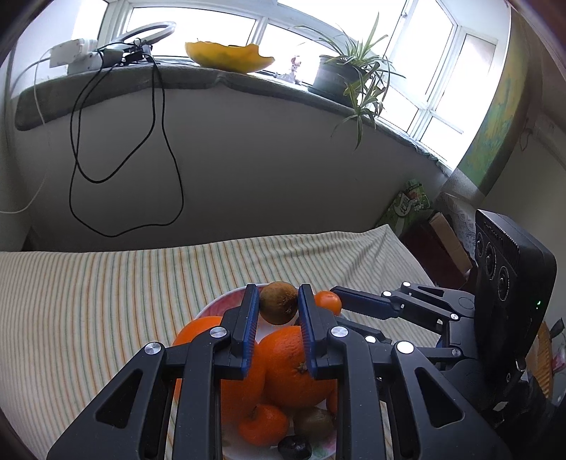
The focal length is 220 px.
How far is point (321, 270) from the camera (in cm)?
28.7
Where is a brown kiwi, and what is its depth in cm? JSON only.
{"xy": [278, 297], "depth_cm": 11.2}
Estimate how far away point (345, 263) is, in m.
0.308
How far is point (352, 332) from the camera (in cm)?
7.4
